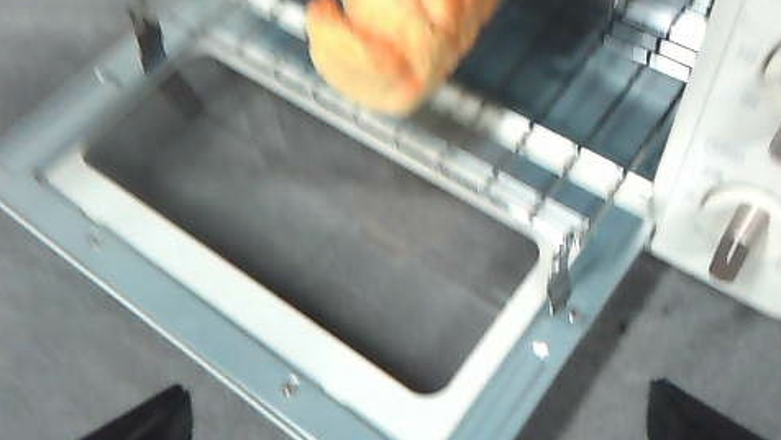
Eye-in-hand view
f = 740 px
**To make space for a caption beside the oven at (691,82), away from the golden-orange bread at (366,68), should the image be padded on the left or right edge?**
right

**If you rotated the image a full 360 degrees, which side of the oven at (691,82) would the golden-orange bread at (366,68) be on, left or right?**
left

